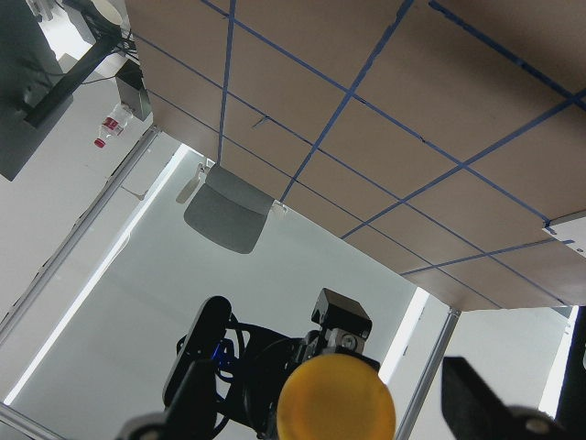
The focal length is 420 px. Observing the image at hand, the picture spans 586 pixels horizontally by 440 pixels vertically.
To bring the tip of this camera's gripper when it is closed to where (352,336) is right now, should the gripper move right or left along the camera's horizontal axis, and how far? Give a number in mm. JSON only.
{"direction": "right", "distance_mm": 20}

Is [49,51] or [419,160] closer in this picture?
[419,160]

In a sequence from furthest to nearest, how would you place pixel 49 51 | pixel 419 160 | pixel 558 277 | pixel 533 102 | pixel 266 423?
pixel 49 51 > pixel 558 277 > pixel 419 160 > pixel 533 102 > pixel 266 423

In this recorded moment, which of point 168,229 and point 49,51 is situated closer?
point 49,51

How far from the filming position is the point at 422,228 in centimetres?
106.9

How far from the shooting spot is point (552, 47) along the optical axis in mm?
485

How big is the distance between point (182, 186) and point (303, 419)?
234.7cm

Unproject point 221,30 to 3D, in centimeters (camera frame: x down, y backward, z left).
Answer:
(-33.9, -77.0, 14.1)

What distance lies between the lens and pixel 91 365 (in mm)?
2203

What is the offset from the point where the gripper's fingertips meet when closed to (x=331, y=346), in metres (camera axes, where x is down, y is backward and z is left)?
(0.012, -0.076, -0.008)

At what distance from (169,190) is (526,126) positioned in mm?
2076

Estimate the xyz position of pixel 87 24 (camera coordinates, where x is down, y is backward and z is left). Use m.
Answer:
(-0.508, -1.110, 0.556)

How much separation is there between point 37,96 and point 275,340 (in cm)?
109.5

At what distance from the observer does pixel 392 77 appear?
65.8 centimetres

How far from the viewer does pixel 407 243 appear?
1.197 m

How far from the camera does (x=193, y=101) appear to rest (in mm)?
1084

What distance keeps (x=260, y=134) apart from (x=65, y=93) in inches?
20.39

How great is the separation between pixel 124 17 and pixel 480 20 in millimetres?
753

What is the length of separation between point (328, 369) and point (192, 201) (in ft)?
7.309

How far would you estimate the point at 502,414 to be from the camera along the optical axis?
4.39 inches

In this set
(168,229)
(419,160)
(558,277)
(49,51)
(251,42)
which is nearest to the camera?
(251,42)

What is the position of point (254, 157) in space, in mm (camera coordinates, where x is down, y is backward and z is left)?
(-172, -1215, 127)

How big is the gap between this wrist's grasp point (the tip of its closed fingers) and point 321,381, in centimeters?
1.1

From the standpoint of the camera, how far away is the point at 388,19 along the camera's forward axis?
0.566m

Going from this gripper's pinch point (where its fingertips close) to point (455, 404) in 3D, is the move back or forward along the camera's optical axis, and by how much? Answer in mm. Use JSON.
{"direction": "back", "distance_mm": 24}

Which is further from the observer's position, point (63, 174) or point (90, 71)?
point (63, 174)

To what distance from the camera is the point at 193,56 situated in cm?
89.4
